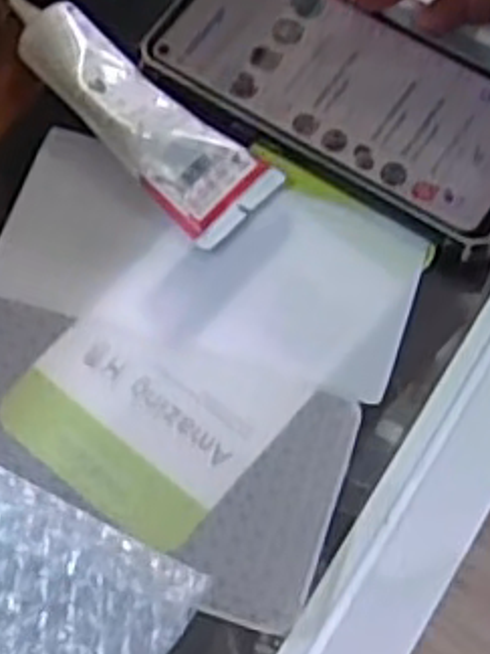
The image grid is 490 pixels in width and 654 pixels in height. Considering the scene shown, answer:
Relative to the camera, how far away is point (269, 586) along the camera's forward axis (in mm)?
381

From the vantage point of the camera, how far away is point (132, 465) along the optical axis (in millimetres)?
402

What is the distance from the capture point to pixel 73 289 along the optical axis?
0.428 m

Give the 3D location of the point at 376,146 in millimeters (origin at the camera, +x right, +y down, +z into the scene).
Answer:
(50, -69, 440)

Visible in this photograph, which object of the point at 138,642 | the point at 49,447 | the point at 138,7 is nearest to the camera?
the point at 138,642

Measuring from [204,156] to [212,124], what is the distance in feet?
0.055

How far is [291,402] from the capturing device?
1.337 ft

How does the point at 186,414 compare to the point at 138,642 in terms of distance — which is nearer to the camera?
the point at 138,642

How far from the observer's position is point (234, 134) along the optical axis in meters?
0.446

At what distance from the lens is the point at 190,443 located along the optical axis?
40.3cm

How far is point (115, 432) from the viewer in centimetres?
40.7

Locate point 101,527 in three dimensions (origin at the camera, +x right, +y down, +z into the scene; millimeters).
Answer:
(-48, 67, 375)

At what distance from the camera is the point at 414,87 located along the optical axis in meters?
0.452

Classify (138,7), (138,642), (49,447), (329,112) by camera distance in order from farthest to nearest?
(138,7) → (329,112) → (49,447) → (138,642)

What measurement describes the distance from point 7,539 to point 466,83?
24.6 centimetres

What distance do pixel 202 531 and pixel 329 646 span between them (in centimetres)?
5.8

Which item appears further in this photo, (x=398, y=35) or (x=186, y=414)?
(x=398, y=35)

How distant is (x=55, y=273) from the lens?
431 mm

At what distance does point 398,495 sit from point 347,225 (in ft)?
0.358

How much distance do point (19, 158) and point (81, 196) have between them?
0.058 m

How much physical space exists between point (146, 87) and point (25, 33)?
5.0 cm

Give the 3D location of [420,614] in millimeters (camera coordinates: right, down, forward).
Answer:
(59, 96, 378)
